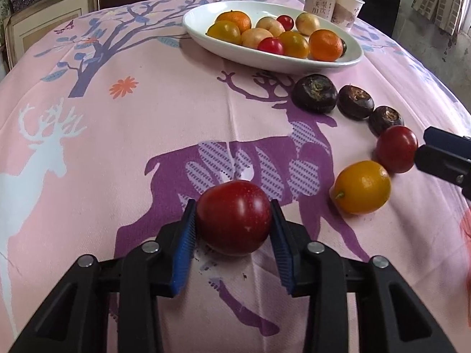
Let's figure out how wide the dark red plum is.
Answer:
The span of the dark red plum from edge to edge is 3.6 centimeters.
